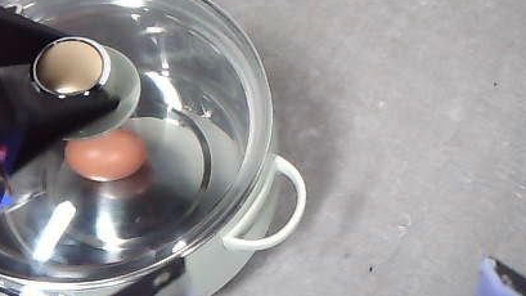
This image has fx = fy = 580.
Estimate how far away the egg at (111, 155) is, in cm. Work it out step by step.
Real size ~ 5.7 cm
Endpoints: (69, 166), (145, 147)
Apparent size = sqrt((145 - 69)**2 + (166 - 147)**2) = 78 px
Depth = focal length * real size / apparent size = 580 * 5.7 / 78 = 42.4 cm
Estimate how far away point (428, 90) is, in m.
0.585
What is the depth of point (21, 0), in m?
0.418
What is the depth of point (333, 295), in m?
0.492
